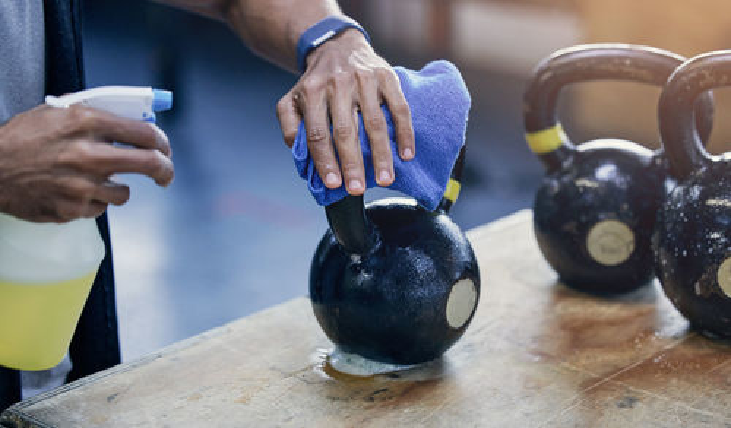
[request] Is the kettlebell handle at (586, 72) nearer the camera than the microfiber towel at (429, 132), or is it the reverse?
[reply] The microfiber towel.
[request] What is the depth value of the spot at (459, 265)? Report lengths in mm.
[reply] ~1364 millimeters.
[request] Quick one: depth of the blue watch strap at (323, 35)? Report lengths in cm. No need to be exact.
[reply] ~140 centimeters.
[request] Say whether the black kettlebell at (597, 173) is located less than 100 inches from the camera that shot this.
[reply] Yep.
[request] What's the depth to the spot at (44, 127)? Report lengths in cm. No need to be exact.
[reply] ~115 centimeters.
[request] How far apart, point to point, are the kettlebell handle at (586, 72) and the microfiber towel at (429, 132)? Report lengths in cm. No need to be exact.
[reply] ~31 centimeters.
